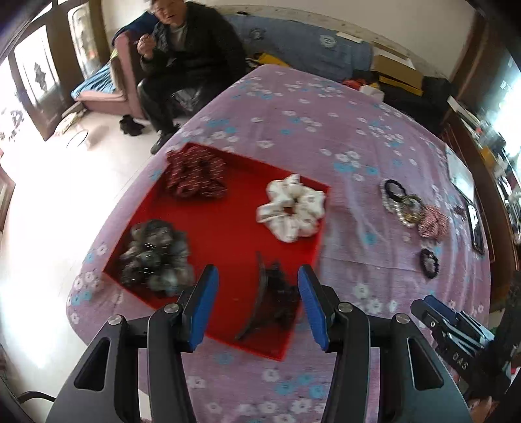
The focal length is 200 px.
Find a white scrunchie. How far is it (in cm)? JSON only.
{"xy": [288, 193], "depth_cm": 26.5}
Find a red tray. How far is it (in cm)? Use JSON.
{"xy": [225, 235], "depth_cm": 26.1}
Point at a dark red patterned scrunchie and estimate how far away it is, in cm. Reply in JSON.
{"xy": [194, 170], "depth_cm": 26.1}
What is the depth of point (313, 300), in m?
0.087
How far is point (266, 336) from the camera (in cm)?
20.4
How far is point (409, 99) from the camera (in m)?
0.840
